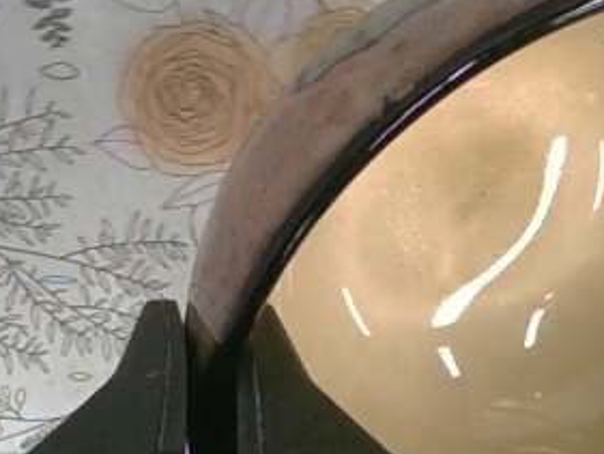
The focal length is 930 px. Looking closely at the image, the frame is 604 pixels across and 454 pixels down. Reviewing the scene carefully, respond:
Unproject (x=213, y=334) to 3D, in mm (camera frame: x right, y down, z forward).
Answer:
(-11, 13, 113)

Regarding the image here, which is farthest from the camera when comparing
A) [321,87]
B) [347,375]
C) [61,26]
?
[61,26]

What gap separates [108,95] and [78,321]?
2.46 inches

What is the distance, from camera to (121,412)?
0.095 m

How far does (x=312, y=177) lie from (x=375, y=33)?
2.8 centimetres

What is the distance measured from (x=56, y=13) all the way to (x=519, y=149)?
122 millimetres

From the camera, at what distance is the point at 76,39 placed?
0.762ft

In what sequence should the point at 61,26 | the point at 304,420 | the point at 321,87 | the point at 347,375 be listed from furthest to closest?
the point at 61,26
the point at 347,375
the point at 321,87
the point at 304,420

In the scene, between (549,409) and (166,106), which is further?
(166,106)

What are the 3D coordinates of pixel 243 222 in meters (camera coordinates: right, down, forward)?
(-0.007, -0.001, 0.116)

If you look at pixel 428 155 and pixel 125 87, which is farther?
pixel 125 87

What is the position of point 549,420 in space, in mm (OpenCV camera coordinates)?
(48, 38, 187)

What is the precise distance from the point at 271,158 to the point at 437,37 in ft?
0.085

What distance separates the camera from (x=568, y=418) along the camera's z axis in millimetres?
187

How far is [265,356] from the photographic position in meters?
0.115

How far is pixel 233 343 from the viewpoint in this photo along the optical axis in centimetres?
11.1

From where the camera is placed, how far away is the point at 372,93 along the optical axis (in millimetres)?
108

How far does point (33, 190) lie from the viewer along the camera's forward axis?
23.9 cm

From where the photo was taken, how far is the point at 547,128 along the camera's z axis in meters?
0.176

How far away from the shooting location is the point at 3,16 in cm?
22.7

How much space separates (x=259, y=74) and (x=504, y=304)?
0.094 m

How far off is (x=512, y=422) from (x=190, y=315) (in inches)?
3.41

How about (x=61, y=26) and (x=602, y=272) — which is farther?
(x=61, y=26)
